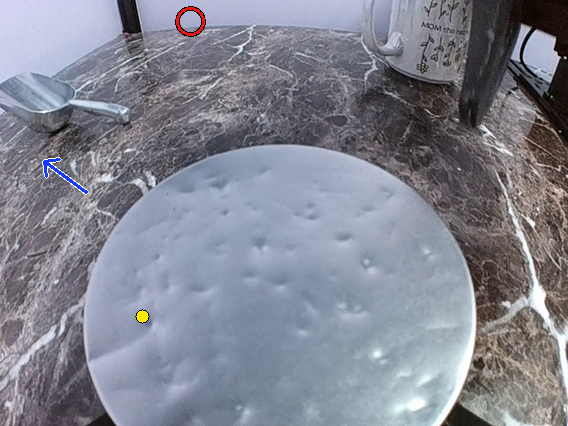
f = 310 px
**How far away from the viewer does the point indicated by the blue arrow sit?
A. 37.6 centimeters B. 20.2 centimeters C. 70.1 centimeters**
B

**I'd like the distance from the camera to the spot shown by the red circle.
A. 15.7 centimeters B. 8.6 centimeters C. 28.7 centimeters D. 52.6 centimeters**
D

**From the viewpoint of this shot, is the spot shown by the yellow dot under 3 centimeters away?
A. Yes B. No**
B

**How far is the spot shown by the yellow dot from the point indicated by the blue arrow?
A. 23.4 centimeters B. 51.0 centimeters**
A

